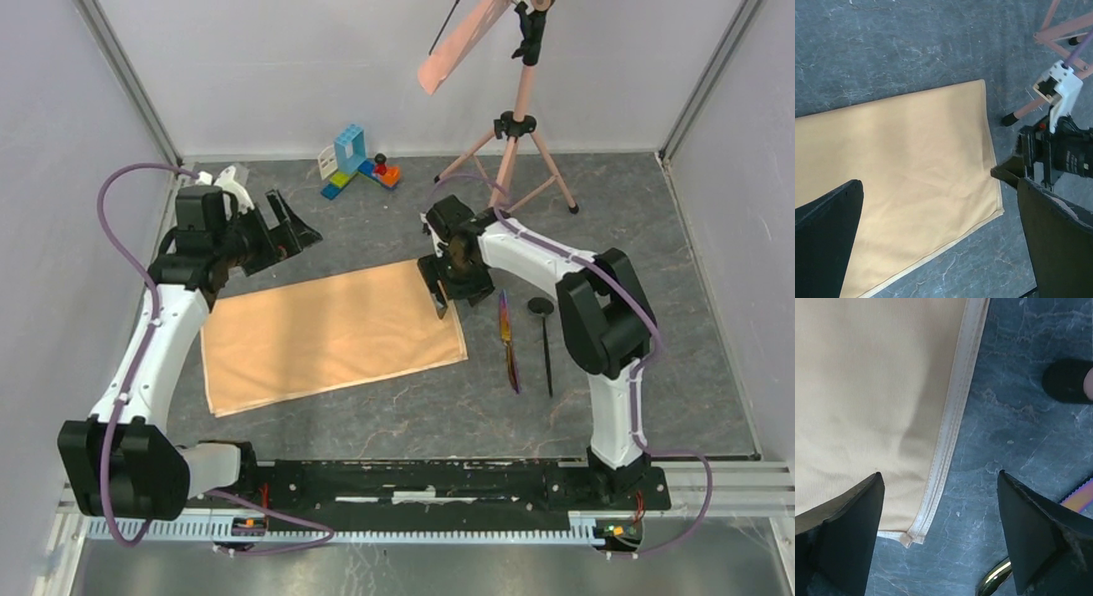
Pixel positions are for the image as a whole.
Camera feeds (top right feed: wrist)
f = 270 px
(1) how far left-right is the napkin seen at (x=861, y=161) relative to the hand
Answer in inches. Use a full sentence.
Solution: For the fingers to line up with the napkin seen at (x=861, y=161), the hand should shift 3.9 in left.
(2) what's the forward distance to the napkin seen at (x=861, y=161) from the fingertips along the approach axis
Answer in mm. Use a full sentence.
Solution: To be level with the napkin seen at (x=861, y=161), the gripper must still advance 123 mm.
